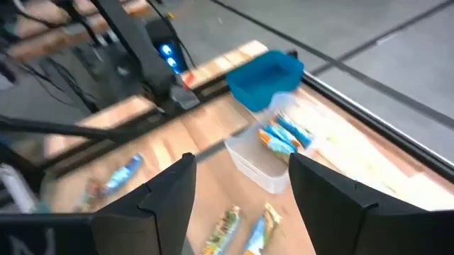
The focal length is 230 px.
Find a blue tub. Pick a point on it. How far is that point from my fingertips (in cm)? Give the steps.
Where the fingertips would meet: pixel (248, 165), depth ≈ 10.9 cm
Blue tub: pixel (270, 74), depth ≈ 70.5 cm
Ahead = object depth - fingertip depth = 70.5 - 10.9 = 59.6 cm
Right of the fingertips ≈ 12.6 cm
Down from the fingertips ≈ -17.4 cm
Total distance = √(ahead² + right² + down²) = √(59.6² + 12.6² + (-17.4)²) = 63.4 cm
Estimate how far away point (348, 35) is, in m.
2.268
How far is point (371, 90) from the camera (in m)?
1.728
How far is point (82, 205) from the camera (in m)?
0.499
